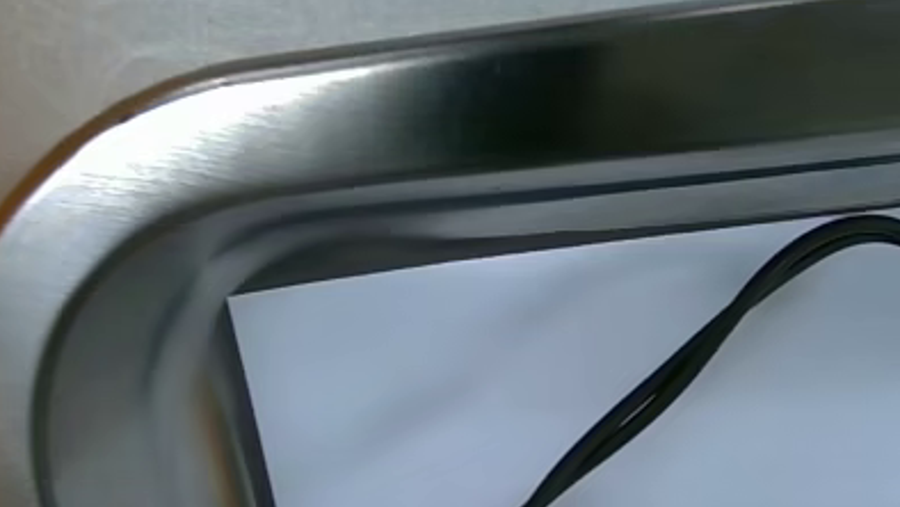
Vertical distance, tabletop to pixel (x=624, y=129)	3.1 cm
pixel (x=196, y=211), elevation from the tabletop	3.0 cm
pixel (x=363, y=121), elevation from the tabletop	3.1 cm
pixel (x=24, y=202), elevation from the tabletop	3.0 cm
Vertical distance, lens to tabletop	10.7 cm
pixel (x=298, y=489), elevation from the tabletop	0.0 cm
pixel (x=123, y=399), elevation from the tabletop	1.7 cm
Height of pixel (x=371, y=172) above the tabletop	3.1 cm
